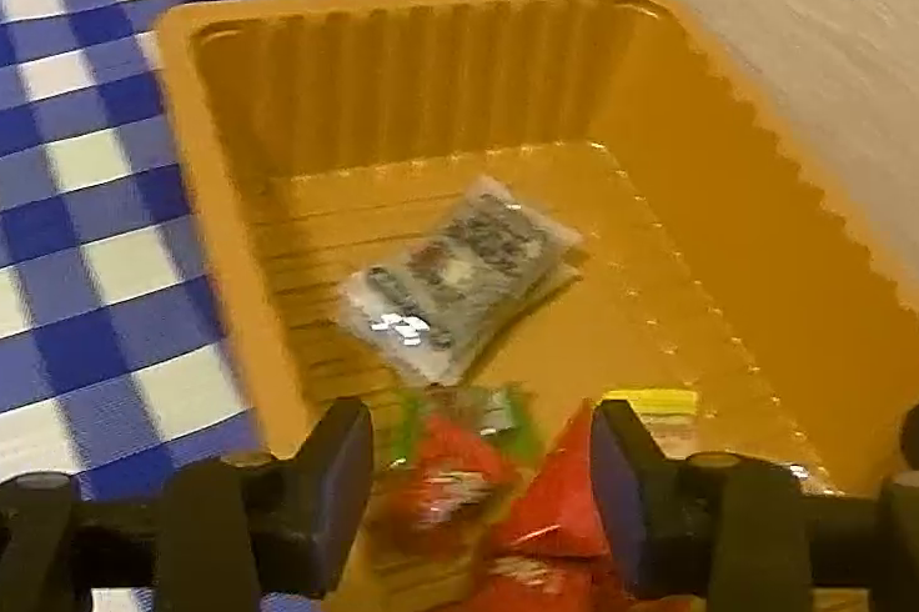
Looking at this photo, what's the depth of the grey-white packet near (462, 271)? Roughly is fine.
Answer:
Maybe 30 centimeters.
In the real world, how wide is the grey-white packet near (462, 271)? Roughly is fine.
Answer:
It measures about 4 centimeters.
